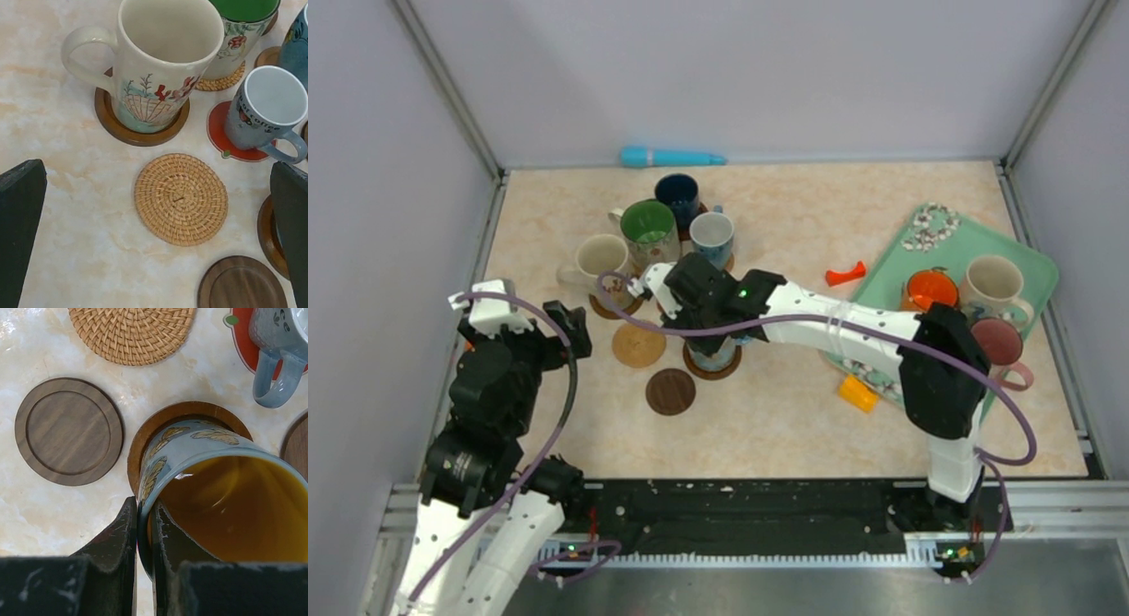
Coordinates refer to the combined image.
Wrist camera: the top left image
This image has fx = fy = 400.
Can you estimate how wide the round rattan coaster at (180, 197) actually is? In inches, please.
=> 4.0
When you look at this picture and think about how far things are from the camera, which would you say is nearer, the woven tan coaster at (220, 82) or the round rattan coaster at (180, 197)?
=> round rattan coaster
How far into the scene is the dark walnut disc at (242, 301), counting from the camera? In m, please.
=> 0.378
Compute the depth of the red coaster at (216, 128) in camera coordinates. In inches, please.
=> 18.3
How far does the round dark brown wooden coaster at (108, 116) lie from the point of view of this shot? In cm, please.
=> 43.9
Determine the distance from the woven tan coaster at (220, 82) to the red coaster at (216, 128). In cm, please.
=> 6.5
